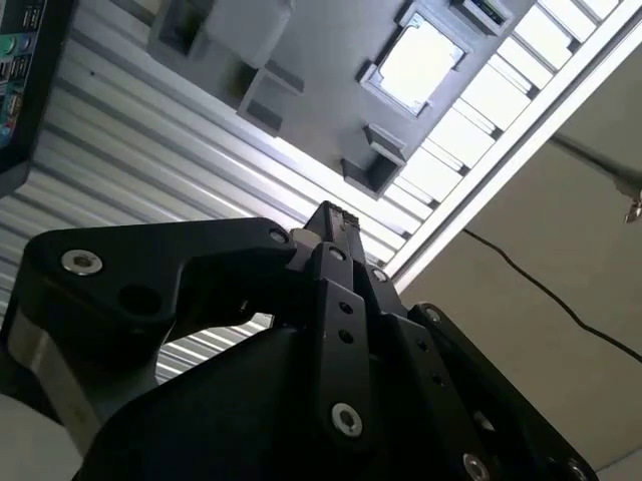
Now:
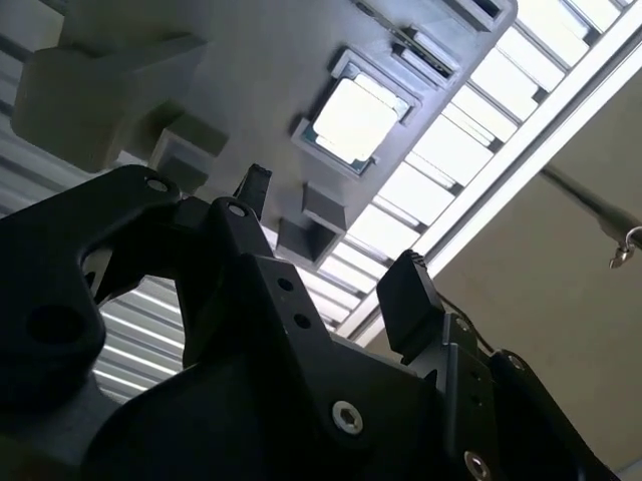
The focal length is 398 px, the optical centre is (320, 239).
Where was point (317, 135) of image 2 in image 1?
[382, 79]
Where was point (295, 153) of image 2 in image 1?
[361, 96]
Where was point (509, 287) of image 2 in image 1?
[516, 272]
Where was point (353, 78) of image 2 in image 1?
[417, 27]
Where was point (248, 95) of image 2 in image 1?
[324, 44]
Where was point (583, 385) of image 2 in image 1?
[587, 371]
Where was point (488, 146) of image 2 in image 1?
[526, 93]
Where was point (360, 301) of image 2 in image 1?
[405, 241]
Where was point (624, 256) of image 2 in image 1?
[638, 211]
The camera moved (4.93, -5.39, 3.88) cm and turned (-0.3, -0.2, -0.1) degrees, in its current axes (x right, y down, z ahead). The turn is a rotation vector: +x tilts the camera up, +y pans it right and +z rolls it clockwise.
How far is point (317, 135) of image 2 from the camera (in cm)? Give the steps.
Same point in image 1: (382, 79)
Lens distortion: small
With the camera's turn undone = (382, 79) rotated by (0.3, 0.2, 0.1) degrees = (384, 77)
Shift in x = 384 - 317 = 67 px
Pixels from centre = 384 - 320 = 64 px
Depth = (focal length · move right - pixels from centre · move ahead) / shift = (398 · 4.93 - 64 · 3.88) / 67 = (1962.14 - 248.32) / 67 = 1713.82 / 67 = 25.6 cm
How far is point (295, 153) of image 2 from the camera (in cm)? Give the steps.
Same point in image 1: (361, 96)
Lens distortion: small
With the camera's turn undone = (361, 96) rotated by (0.3, 0.2, 0.1) degrees = (363, 94)
Shift in x = 363 - 295 = 68 px
Pixels from centre = 363 - 320 = 43 px
Depth = (focal length · move right - pixels from centre · move ahead) / shift = (398 · 4.93 - 43 · 3.88) / 68 = (1962.14 - 166.84) / 68 = 1795.3 / 68 = 26.4 cm
